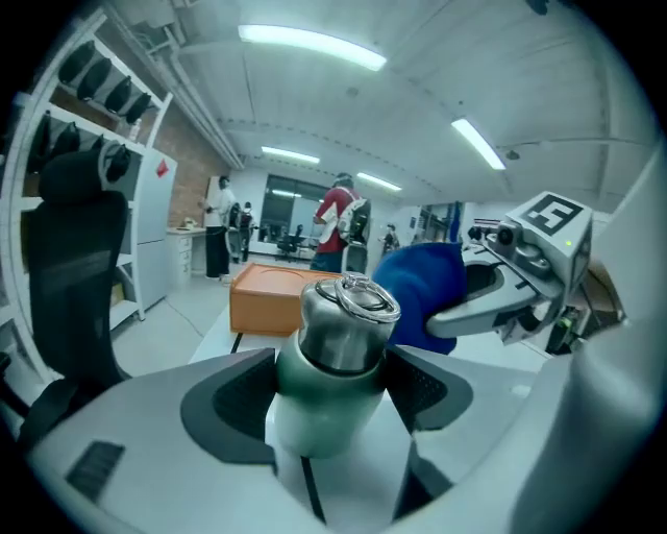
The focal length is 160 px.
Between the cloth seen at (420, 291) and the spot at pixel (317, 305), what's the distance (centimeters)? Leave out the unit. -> 9
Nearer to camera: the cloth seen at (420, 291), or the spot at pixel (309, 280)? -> cloth seen at (420, 291)
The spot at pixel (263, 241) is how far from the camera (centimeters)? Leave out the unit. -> 456
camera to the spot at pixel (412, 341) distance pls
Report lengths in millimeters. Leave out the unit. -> 120
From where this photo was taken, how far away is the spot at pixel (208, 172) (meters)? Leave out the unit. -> 2.59
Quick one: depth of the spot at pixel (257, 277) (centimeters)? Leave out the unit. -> 26
